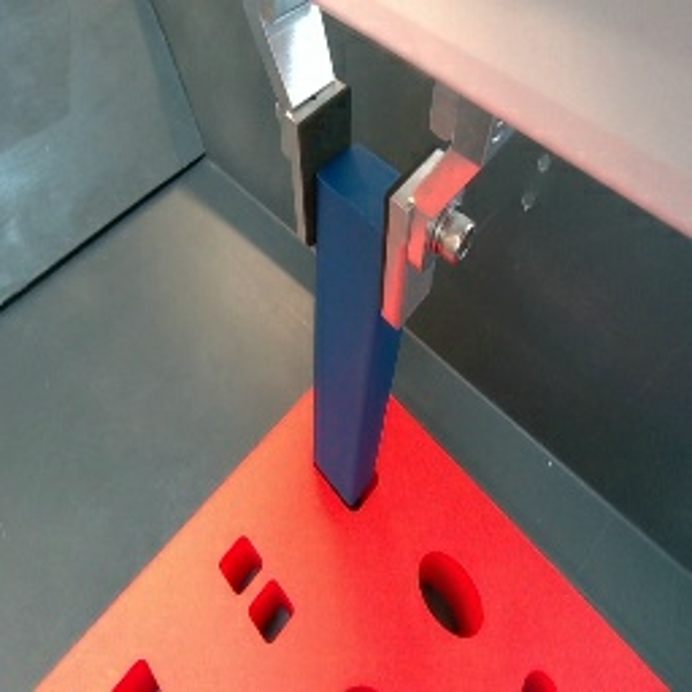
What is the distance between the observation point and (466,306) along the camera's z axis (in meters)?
0.319

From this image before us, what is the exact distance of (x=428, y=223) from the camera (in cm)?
10.9

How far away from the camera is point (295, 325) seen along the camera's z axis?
36.0 cm

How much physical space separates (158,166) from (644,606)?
0.490 meters

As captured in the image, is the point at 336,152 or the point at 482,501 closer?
the point at 336,152

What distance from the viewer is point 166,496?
0.955 ft

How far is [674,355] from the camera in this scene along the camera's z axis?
242 mm

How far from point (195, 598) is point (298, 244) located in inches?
10.04

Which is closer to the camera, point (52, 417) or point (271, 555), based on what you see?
point (271, 555)

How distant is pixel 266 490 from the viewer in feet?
0.801

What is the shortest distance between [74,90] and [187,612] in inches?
14.78

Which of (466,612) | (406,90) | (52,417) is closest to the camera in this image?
(466,612)

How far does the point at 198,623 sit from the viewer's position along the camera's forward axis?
0.212 m

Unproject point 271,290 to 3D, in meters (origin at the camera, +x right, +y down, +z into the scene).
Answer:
(-0.059, -0.037, 0.377)

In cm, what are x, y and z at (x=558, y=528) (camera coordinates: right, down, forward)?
(15.1, 9.4, 28.8)

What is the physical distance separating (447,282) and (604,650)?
7.68 inches

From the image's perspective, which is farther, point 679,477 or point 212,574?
point 679,477

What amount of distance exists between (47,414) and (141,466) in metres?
0.085

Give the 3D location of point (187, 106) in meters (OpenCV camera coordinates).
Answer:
(-0.160, -0.191, 0.446)

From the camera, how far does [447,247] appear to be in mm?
111

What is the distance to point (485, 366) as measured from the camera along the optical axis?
326mm

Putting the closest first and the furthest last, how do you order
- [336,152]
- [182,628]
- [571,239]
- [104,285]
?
[336,152] → [182,628] → [571,239] → [104,285]
